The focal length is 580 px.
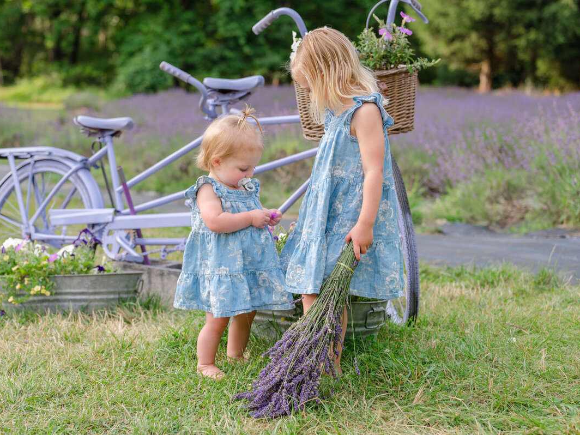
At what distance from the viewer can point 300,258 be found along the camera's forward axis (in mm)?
2107

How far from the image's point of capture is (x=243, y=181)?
2.25 m

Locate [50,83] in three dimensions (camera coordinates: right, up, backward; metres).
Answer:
(-9.33, 5.23, -22.50)

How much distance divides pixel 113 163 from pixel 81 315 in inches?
38.0

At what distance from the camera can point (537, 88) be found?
20812 millimetres

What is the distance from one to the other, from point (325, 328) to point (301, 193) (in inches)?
42.2

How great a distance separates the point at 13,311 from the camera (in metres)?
3.00

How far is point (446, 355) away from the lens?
234 cm

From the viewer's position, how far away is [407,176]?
6578mm

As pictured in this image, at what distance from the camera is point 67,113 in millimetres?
13085

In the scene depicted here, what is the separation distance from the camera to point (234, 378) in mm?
2174

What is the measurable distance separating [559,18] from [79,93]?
524 inches

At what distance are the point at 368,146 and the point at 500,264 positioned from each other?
2126 mm

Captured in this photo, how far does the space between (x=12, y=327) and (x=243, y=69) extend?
16300 mm

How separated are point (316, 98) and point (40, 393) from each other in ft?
4.80

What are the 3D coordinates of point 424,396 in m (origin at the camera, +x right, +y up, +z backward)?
(0.46, -0.62, -2.02)

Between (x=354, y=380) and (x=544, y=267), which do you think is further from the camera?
(x=544, y=267)

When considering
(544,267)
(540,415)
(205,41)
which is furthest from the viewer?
(205,41)

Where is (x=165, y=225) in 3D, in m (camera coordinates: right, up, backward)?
(-0.69, -0.05, -3.20)

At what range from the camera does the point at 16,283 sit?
9.73 feet

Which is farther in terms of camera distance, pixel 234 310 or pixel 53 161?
pixel 53 161

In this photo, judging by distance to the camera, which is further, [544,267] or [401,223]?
[544,267]

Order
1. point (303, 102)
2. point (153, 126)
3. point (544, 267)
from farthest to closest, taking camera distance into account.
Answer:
point (153, 126), point (544, 267), point (303, 102)
